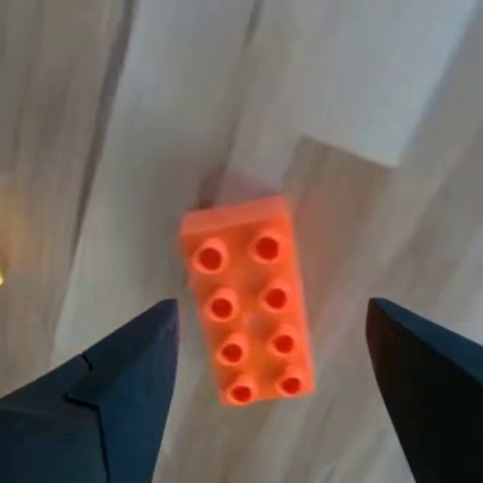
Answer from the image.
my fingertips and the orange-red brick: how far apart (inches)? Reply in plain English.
The gap is 0.5 inches.
